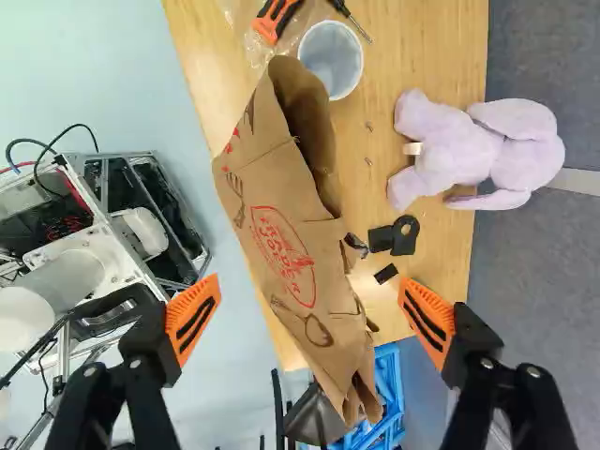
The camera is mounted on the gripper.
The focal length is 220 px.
depth check: the purple plush toy located at x=479, y=150 beyond the spot at pixel x=234, y=431?
no
Measured from the camera, is the spot at pixel x=182, y=45 farther than the spot at pixel x=446, y=93?
no
Is the spot at pixel x=231, y=311 farther from the camera than the spot at pixel x=164, y=408?
yes
